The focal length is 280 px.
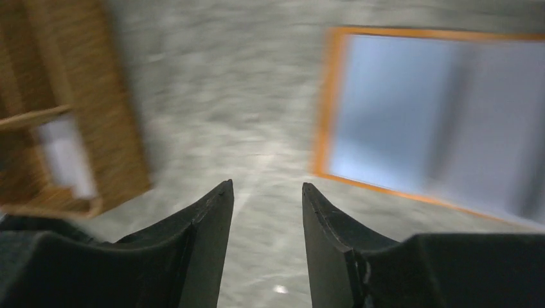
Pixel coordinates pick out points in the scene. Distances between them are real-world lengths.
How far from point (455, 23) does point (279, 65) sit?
0.112 meters

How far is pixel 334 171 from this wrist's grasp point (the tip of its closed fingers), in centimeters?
7.6

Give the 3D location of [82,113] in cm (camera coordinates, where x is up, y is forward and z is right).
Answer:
(3.4, 24.1, -17.0)

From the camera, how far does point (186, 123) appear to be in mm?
260

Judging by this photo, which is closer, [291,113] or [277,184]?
[291,113]

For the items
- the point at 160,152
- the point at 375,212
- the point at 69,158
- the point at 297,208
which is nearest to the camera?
the point at 375,212

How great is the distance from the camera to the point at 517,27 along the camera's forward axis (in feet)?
0.475

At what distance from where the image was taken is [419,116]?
17.4cm

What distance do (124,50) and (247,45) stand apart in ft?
0.465

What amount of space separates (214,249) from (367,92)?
137mm

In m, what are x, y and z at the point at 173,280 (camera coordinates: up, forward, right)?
(-0.031, 0.067, -0.025)

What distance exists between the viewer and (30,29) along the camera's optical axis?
288mm

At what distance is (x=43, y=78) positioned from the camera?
29.2 centimetres

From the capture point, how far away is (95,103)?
251 mm

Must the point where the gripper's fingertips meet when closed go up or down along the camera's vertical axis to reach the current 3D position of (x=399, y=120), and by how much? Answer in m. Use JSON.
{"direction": "up", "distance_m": 0.040}

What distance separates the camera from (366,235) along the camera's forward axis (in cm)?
7.8

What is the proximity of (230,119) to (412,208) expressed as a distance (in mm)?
156

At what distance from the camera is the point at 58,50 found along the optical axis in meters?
0.229

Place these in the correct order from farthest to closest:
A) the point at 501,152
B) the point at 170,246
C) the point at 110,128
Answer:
the point at 110,128 > the point at 501,152 > the point at 170,246

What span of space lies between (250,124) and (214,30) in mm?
80

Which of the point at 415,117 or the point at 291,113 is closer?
the point at 415,117

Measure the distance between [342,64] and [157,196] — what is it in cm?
23.7

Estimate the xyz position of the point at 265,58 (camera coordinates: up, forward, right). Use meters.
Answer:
(0.071, 0.210, -0.009)

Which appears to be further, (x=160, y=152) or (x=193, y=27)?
(x=160, y=152)

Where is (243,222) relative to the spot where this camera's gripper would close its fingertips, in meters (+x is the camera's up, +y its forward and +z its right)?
(-0.046, 0.109, -0.025)

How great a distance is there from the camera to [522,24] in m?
0.144

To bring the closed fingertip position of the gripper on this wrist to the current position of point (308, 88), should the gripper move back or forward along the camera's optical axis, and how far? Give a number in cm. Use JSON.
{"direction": "forward", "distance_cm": 5.2}
